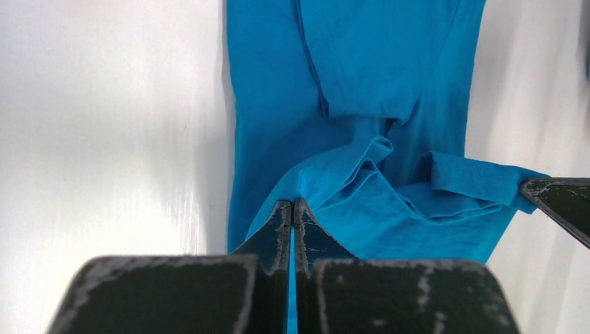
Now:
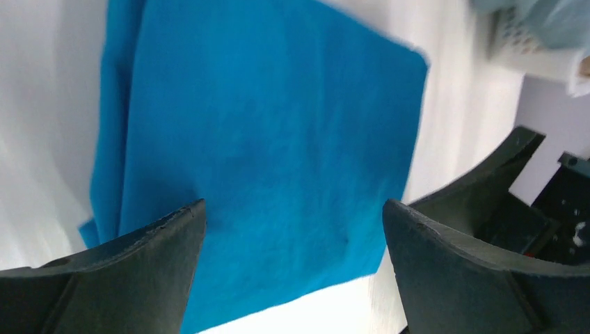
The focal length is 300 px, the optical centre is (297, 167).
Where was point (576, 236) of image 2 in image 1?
out of view
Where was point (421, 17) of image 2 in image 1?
[534, 80]
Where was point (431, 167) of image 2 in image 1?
[530, 225]
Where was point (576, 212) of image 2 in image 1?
out of view
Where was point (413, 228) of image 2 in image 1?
on the gripper
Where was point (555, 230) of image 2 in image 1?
out of view
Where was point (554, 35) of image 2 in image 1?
out of view
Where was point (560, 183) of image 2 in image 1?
out of view
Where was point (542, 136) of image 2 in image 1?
out of view
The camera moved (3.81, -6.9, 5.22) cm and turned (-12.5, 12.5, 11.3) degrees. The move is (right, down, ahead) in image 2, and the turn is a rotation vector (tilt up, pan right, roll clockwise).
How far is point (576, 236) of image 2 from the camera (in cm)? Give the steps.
In image 1: out of view, so can't triangulate
Depth ≈ 19.7 cm
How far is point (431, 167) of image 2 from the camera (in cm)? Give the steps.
In image 1: (530, 225)
Lens distortion: small
With the camera's turn undone = (530, 225) rotated by (12.5, -12.5, -11.3) degrees = (439, 121)
Disparity in y = 121 - 167 = -46 px
Pixels from centre = 121 - 167 = -46 px
Depth = (focal length · move down - pixels from centre · move ahead) / disparity = (300 · (-6.9) - (-46) · 5.22) / (-46) = (-2070 - (-240.12)) / (-46) = -1829.88 / (-46) = 39.8 cm
